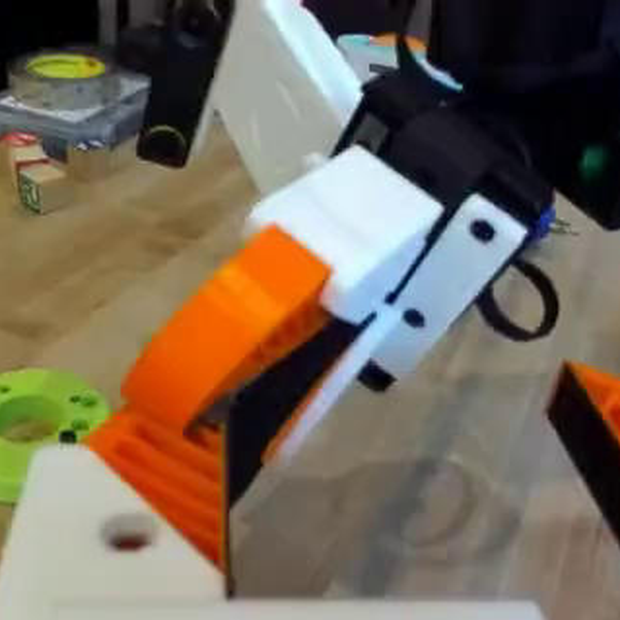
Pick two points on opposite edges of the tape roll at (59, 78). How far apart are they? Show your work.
Real size ≈ 10.9 cm
Edge pixels: (9, 85), (118, 77)
Size in the image = √((118 - 9)² + (85 - 77)²) = 109 px
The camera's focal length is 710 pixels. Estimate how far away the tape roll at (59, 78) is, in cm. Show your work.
Depth = focal length × real size / size in the image = 710 × 10.9 / 109 = 71.0 cm
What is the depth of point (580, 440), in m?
0.157
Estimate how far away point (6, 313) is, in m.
0.485
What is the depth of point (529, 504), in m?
0.383
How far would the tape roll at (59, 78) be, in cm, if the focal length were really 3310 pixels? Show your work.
Depth = focal length × real size / size in the image = 3310 × 10.9 / 109 = 331.0 cm
